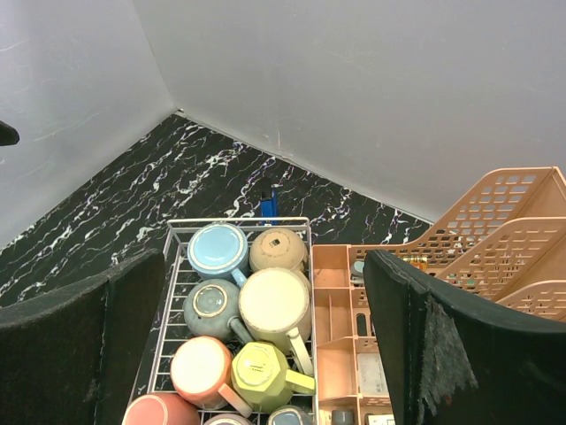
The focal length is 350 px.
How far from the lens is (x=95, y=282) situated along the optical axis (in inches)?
3.96

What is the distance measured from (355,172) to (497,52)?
0.365 metres

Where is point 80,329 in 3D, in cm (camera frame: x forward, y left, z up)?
(8.4, 5.0, -2.8)

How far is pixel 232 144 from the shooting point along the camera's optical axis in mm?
936

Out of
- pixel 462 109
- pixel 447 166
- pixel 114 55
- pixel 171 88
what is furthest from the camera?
pixel 171 88

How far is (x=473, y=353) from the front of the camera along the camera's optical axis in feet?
0.222

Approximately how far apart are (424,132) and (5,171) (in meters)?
0.894

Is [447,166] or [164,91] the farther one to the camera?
[164,91]

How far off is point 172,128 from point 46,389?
39.65 inches

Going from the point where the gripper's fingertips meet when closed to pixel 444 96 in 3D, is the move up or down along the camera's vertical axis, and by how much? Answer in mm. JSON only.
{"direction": "up", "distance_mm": 211}

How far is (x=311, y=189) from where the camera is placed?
2.683 feet

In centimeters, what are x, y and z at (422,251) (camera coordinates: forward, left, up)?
(60.2, -24.1, -6.1)

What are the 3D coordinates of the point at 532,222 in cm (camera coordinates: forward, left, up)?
(41.4, -30.0, -0.8)

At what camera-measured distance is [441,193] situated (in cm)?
69.4

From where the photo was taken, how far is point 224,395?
460 millimetres

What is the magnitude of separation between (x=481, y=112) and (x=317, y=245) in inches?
13.42

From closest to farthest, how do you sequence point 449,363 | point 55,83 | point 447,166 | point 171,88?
1. point 449,363
2. point 447,166
3. point 55,83
4. point 171,88

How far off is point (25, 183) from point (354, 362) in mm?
835

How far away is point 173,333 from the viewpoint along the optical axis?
62.4 centimetres

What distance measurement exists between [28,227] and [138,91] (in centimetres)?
44.6

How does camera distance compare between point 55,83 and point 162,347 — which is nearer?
point 162,347

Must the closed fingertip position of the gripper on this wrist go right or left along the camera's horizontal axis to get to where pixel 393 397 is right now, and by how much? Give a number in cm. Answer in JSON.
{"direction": "right", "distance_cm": 4.5}

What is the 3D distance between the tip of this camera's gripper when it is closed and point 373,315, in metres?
0.051

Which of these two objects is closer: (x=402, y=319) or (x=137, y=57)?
(x=402, y=319)

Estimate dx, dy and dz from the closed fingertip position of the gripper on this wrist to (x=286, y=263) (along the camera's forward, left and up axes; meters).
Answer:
(0.412, -0.012, -0.060)

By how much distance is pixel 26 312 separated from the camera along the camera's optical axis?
0.258 feet

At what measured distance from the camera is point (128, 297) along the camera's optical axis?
0.112 m
